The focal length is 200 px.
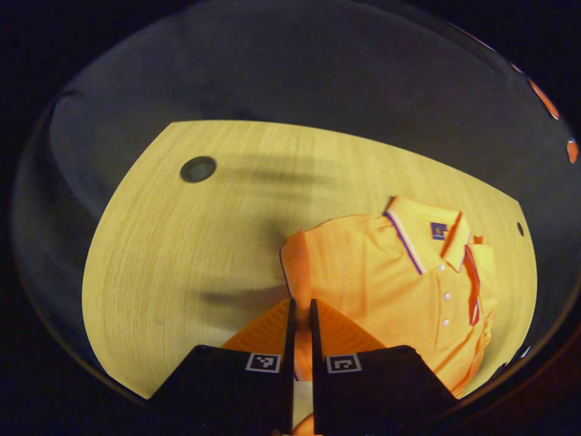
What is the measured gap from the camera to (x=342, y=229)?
21.0cm

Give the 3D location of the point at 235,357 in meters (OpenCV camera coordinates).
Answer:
(-0.025, 0.067, 0.060)

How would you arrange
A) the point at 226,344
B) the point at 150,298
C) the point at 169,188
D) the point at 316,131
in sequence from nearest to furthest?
the point at 226,344
the point at 150,298
the point at 169,188
the point at 316,131

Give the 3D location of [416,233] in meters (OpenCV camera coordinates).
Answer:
(0.163, 0.022, 0.212)

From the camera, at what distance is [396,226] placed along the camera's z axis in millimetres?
214

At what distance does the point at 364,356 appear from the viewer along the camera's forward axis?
57 mm

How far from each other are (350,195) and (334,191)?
23mm

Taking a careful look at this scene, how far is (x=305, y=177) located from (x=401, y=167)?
7.24 inches

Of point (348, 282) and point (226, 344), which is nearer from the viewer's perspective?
point (226, 344)

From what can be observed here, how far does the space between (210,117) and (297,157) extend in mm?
213

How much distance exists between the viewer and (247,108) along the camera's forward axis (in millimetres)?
293

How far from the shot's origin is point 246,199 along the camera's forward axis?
0.226m

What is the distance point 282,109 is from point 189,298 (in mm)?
346

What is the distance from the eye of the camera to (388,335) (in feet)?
0.477

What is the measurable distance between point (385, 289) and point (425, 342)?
0.104 metres

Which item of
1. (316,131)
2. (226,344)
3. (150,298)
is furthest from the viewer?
(316,131)

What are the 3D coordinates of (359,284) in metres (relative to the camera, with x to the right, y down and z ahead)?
(0.070, 0.077, 0.177)

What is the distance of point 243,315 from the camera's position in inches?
6.20

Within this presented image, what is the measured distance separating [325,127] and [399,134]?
147 millimetres

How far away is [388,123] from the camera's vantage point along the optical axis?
0.941 feet

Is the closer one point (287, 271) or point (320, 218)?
point (287, 271)

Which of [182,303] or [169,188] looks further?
[169,188]

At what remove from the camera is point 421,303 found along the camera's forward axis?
165mm
